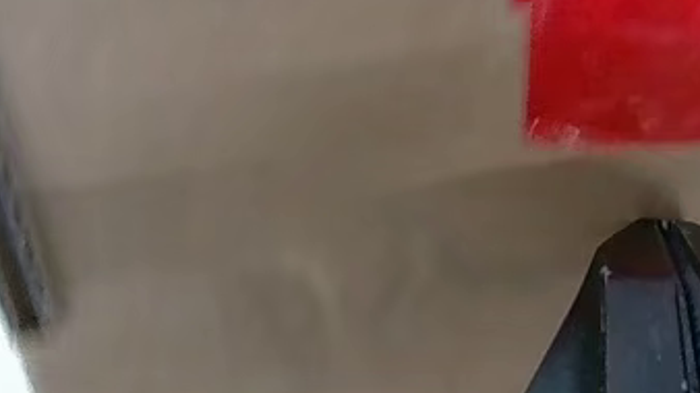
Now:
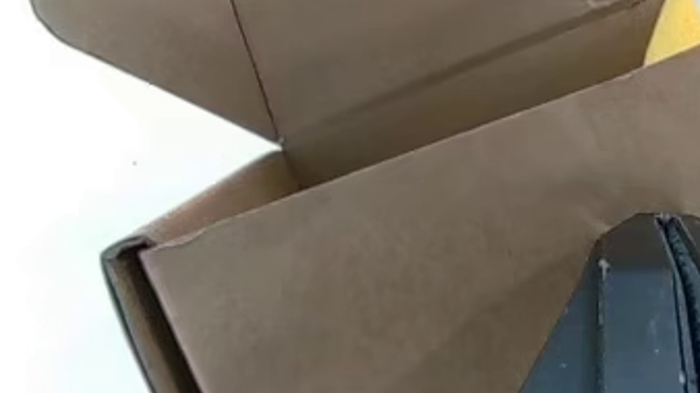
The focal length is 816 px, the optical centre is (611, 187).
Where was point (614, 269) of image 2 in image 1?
on the gripper
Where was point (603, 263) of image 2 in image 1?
on the gripper
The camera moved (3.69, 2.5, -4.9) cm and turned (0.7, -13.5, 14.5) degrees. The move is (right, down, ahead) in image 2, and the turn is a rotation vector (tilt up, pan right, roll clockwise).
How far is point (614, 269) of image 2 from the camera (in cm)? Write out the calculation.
In image 1: it moves with the camera, so can't triangulate
Estimated depth ≈ 8.1 cm
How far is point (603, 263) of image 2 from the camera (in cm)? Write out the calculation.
In image 1: it moves with the camera, so can't triangulate
Estimated depth ≈ 8.3 cm
